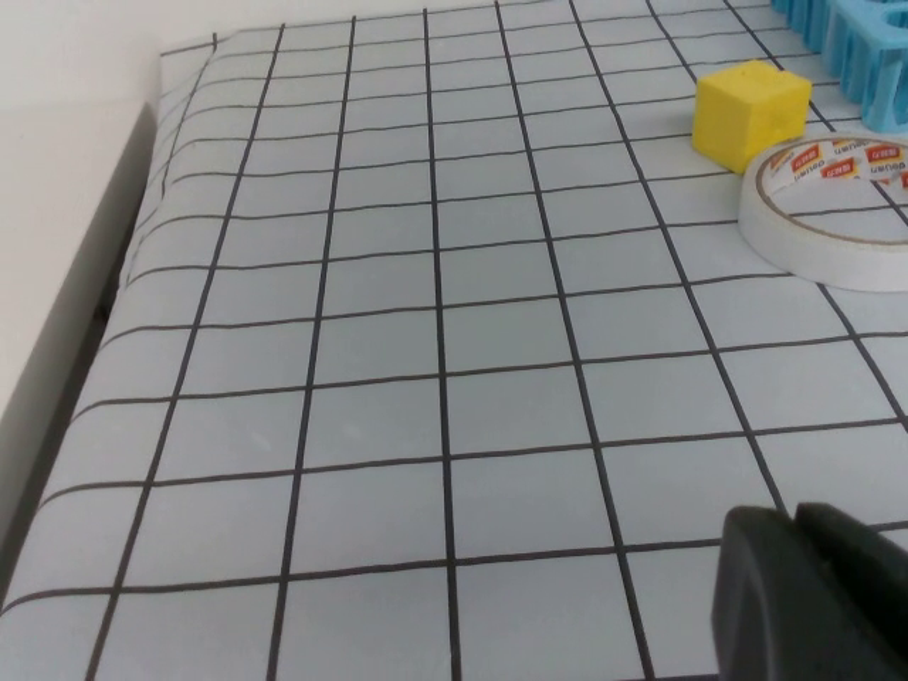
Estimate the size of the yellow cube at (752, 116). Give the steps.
True size: about 4.9 cm
Opposite edges: (695, 111), (804, 122)
Apparent size = sqrt((804 - 695)^2 + (122 - 111)^2) = 110 px
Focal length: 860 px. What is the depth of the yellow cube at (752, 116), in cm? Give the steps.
Distance = focal length * true size / apparent size = 860 * 4.9 / 110 = 38.3 cm
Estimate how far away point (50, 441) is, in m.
0.430
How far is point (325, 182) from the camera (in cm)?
43.7
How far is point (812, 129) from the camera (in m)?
0.435
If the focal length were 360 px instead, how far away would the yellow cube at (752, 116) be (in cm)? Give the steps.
Distance = focal length * true size / apparent size = 360 * 4.9 / 110 = 16.0 cm
